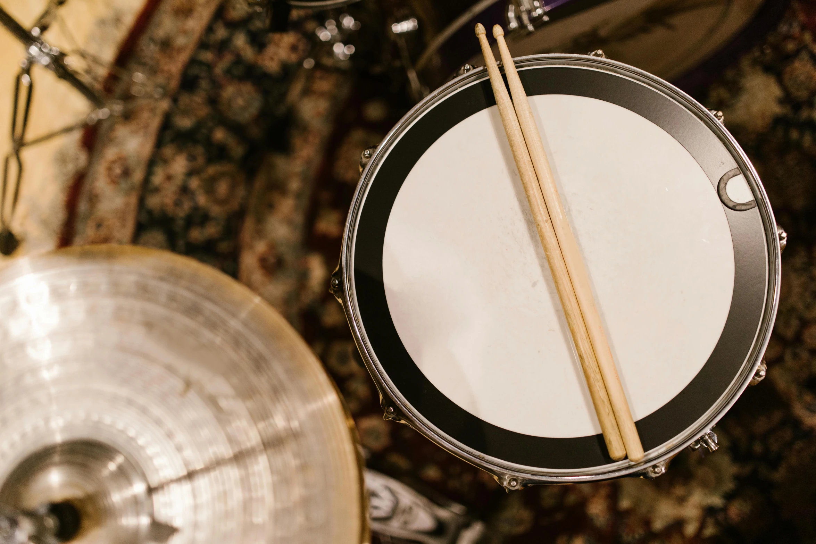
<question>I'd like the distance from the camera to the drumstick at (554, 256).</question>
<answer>46.4cm</answer>
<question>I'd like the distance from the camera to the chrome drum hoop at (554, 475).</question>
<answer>47.2cm</answer>
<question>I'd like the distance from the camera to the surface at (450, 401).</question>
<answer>48.5cm</answer>
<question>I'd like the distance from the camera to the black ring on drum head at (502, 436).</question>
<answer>48.0cm</answer>
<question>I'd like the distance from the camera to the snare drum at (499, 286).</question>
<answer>49.3cm</answer>
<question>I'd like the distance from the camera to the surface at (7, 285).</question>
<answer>44.6cm</answer>
